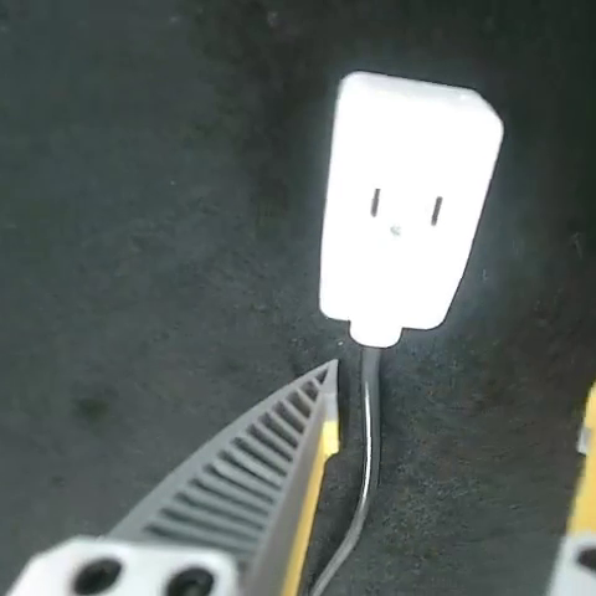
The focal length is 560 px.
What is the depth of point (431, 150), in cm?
10.6
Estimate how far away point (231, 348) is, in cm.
15.1
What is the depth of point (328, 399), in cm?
11.6
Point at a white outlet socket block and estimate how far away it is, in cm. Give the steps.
Pixel: (416, 143)
Edges: (326, 202), (476, 227)
Size in the image = sqrt((476 - 326)^2 + (227 - 202)^2) = 152 px
True size: about 3.1 cm
Depth = focal length * true size / size in the image = 560 * 3.1 / 152 = 11.4 cm
